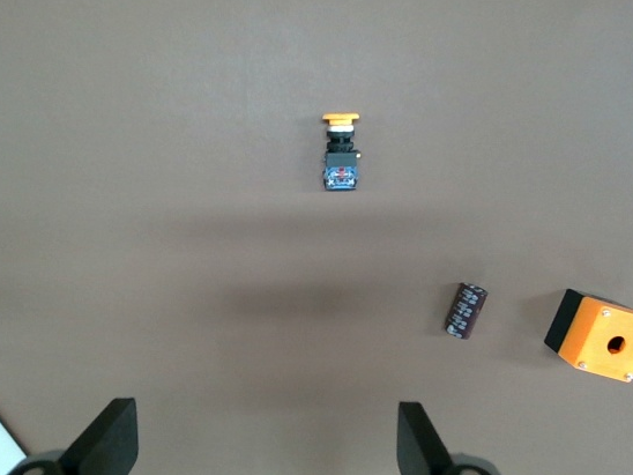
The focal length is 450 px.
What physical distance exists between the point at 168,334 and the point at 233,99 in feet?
0.945

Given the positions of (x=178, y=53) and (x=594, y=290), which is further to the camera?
(x=594, y=290)

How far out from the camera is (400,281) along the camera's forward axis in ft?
1.772

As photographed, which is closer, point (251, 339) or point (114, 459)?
point (114, 459)

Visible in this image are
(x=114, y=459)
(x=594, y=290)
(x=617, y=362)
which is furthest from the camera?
(x=594, y=290)

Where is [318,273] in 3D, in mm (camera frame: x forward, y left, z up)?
(532, -2, -43)

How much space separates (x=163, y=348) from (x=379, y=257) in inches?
11.30

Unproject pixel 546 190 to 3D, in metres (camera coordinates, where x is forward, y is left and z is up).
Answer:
(0.526, -0.266, 0.055)

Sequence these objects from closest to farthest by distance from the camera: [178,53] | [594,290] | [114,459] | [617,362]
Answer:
[114,459] < [178,53] < [617,362] < [594,290]

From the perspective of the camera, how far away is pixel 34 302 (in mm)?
520

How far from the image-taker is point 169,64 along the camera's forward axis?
0.474 m

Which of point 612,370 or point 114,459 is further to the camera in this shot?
point 612,370

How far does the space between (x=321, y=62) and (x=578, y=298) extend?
405 millimetres

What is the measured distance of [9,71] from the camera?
466mm

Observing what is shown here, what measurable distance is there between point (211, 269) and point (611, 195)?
476 mm

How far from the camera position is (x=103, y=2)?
458 mm

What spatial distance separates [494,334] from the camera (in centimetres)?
56.2

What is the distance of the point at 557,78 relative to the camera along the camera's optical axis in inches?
19.70

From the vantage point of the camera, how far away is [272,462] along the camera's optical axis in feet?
1.915

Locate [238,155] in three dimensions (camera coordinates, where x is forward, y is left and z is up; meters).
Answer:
(0.498, 0.087, 0.091)

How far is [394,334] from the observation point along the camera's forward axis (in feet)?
1.817

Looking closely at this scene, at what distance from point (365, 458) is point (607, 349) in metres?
0.321

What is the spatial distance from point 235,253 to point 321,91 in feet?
0.676
